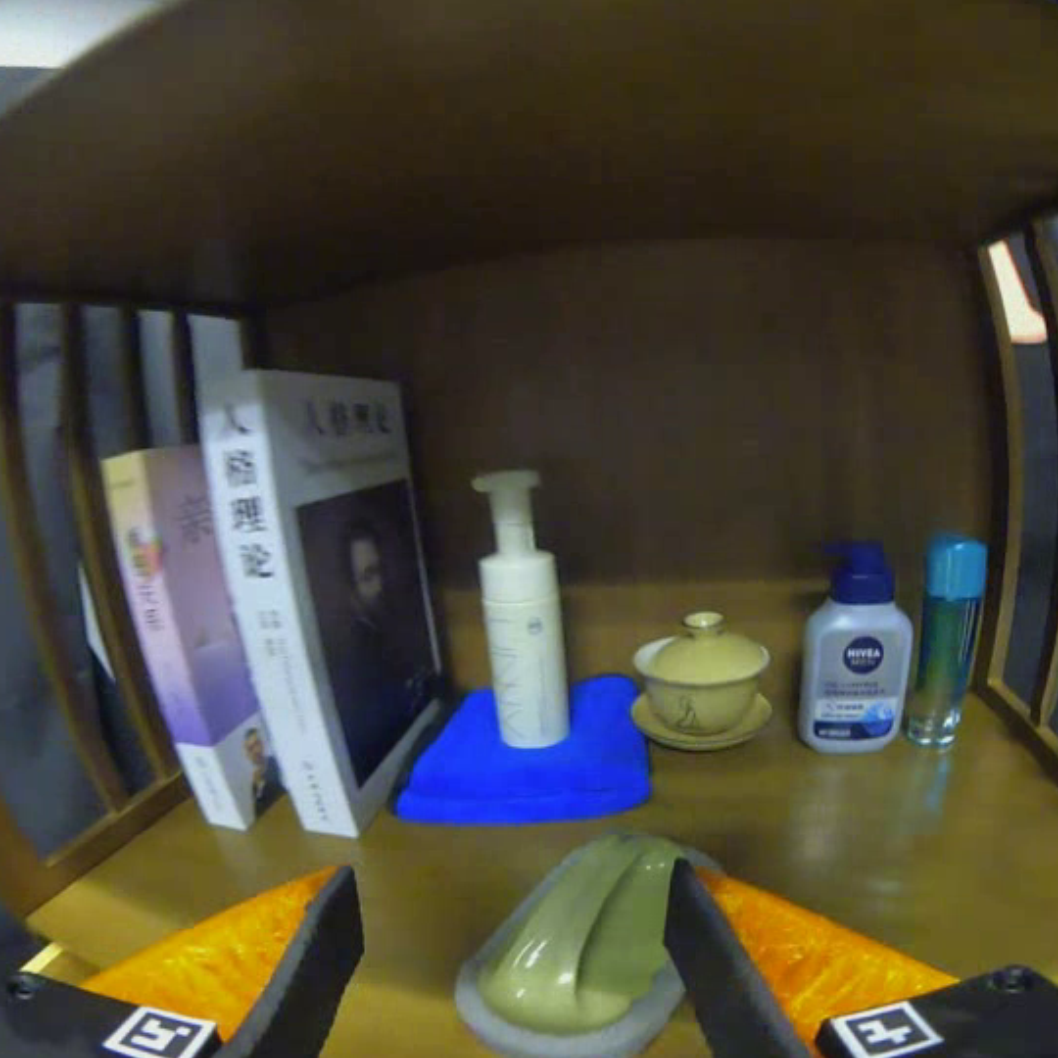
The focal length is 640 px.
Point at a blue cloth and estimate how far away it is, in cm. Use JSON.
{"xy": [477, 782], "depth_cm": 32.8}
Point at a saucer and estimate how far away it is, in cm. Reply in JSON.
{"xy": [737, 733], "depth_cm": 35.9}
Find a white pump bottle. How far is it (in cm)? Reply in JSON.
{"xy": [520, 577], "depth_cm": 34.6}
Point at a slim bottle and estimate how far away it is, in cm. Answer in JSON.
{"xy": [955, 557], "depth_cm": 28.8}
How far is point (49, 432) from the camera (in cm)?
26.3
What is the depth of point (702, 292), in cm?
35.5
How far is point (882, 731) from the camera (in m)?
0.328
